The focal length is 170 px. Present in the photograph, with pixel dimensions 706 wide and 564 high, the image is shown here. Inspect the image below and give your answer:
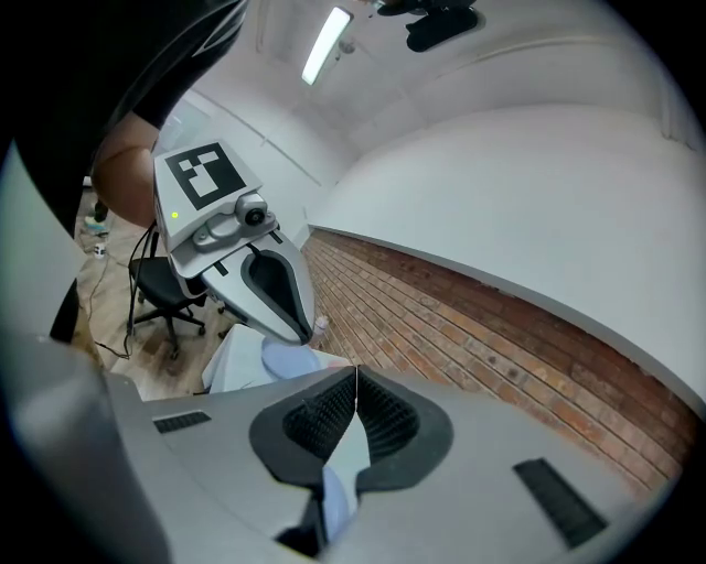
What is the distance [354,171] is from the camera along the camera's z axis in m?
2.675

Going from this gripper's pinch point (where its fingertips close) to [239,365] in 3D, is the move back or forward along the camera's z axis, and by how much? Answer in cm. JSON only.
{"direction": "forward", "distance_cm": 32.0}

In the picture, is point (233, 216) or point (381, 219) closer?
point (233, 216)

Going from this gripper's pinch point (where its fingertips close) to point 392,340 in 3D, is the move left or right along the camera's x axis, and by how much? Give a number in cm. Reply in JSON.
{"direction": "right", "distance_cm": 19.3}

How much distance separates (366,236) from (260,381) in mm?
1085

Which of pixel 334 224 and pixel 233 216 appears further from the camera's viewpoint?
pixel 334 224

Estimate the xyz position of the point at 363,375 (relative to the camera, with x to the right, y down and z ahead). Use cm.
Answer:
(0.5, 6.0, 9.8)

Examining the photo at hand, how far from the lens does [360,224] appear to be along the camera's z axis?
1.391m

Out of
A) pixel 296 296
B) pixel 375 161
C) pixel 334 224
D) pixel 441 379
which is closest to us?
pixel 296 296

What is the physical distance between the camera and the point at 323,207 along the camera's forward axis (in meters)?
2.702

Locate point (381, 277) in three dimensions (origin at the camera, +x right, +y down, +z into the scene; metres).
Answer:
(0.172, -0.029, 1.107)

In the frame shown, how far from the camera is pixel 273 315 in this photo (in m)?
0.126

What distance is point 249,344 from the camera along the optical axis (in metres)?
0.535

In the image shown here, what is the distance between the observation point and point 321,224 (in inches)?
88.14

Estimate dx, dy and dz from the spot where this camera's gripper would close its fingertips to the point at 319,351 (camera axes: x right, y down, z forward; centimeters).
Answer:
(-17.6, 30.8, 70.0)

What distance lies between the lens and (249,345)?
0.531 metres

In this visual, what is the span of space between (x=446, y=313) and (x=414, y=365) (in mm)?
270

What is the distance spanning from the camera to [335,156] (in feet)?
9.566

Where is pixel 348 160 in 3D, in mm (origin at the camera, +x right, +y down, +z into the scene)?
(-153, -2533, 3044)

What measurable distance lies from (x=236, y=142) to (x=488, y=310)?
152.88 inches

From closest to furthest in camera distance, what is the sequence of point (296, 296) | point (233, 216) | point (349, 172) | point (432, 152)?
point (233, 216) < point (296, 296) < point (432, 152) < point (349, 172)

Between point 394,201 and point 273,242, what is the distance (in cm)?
124.3

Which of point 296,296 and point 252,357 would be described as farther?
point 252,357

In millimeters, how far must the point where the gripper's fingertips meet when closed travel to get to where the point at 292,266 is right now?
104

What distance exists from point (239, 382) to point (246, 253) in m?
0.457

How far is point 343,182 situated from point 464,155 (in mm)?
2319

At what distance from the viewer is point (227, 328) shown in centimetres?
147.6
